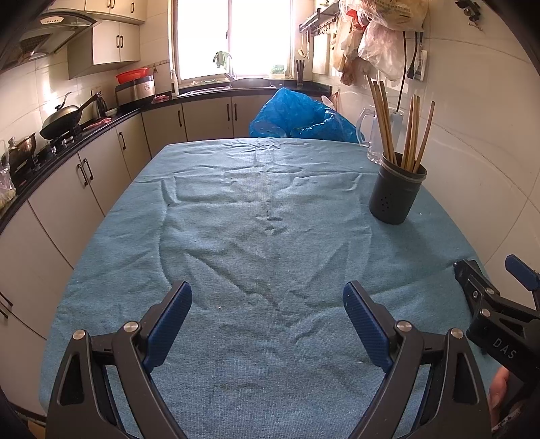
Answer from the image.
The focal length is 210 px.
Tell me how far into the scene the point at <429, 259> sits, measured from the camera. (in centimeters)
24.6 cm
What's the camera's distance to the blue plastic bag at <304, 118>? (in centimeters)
78.7 cm
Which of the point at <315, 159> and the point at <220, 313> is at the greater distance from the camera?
the point at <315, 159>
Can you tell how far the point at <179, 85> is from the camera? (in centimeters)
159.0 cm
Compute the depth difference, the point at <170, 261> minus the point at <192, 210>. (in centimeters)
-7.7 cm
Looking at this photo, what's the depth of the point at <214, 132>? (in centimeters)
140.1 cm
